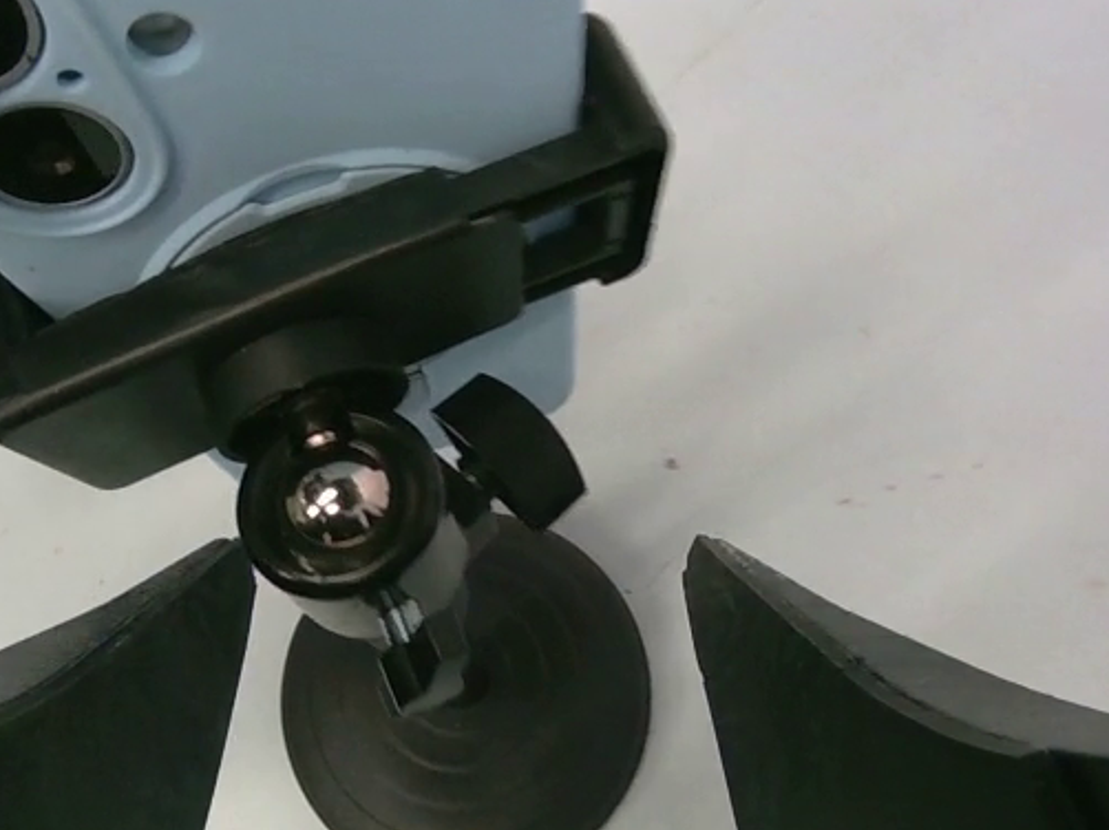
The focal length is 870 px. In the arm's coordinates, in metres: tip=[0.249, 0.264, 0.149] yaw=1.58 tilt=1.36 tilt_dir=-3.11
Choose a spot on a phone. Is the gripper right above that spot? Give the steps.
Phone: at (171, 87)
Spot straight below the gripper: (466, 556)
Offset right in the image: about -0.020 m
Offset up in the image: about 0.019 m
Image right, in the arm's axes = (cos(yaw), sin(yaw)) = (cos(1.58), sin(1.58)) = (-0.009, 1.000)
Image up, in the arm's axes = (-sin(yaw), cos(yaw)) = (-1.000, -0.009)
Move = offset right * image right + offset up * image up = -0.020 * (-0.009, 1.000) + 0.019 * (-1.000, -0.009) = (-0.019, -0.020) m
Goal = tip + move = (0.249, 0.264) + (-0.019, -0.020) = (0.230, 0.244) m
Length of the move = sqrt((-0.019)^2 + (-0.020)^2) = 0.028 m
Lined up (within 0.02 m)? 0.028 >= 0.02, so no
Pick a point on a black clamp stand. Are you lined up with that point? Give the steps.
Black clamp stand: at (467, 716)
Spot straight below the gripper: (466, 556)
Offset right in the image: about -0.014 m
Offset up in the image: about -0.004 m
Image right, in the arm's axes = (cos(yaw), sin(yaw)) = (cos(1.58), sin(1.58)) = (-0.009, 1.000)
Image up, in the arm's axes = (-sin(yaw), cos(yaw)) = (-1.000, -0.009)
Move = offset right * image right + offset up * image up = -0.014 * (-0.009, 1.000) + (-0.004) * (-1.000, -0.009) = (0.004, -0.014) m
Goal = tip + move = (0.249, 0.264) + (0.004, -0.014) = (0.253, 0.250) m
Length of the move = sqrt(0.004^2 + (-0.014)^2) = 0.015 m
Lined up (within 0.02 m)? 0.015 < 0.02, so yes
